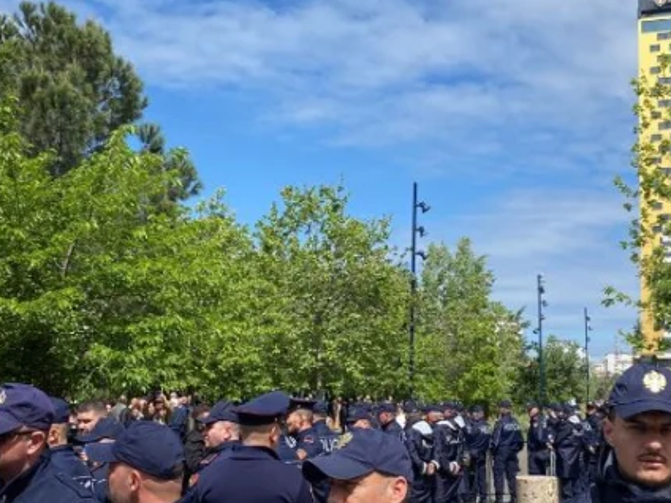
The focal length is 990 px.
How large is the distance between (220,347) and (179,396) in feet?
12.9

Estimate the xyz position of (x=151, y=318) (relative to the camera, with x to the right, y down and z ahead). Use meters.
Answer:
(-3.55, 1.30, 19.23)

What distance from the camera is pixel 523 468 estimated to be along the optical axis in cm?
2717

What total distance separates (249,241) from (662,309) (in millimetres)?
20558

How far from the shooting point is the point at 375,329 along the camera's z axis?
28.4 meters

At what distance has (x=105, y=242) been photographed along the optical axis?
1954 centimetres

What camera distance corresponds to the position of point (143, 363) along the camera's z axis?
64.0ft

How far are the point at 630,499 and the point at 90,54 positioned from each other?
34314 millimetres

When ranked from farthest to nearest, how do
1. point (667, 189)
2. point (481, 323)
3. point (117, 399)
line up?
point (481, 323) > point (117, 399) > point (667, 189)

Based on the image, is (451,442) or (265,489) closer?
(265,489)

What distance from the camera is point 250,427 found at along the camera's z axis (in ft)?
20.7

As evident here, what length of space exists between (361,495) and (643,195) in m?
15.1

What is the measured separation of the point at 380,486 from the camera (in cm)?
352

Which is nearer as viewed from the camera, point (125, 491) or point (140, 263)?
point (125, 491)

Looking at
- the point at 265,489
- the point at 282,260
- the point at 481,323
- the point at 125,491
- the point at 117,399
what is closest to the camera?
the point at 125,491

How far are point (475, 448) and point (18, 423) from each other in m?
14.3

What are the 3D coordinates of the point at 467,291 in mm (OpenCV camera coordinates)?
(8122, 2485, 60852)

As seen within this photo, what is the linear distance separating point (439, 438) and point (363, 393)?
15365 millimetres

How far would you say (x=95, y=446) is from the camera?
792cm

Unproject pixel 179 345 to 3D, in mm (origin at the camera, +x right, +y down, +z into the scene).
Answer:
(-3318, 2009, 21207)

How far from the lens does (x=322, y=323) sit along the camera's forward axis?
1121 inches

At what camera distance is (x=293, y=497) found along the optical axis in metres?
6.12
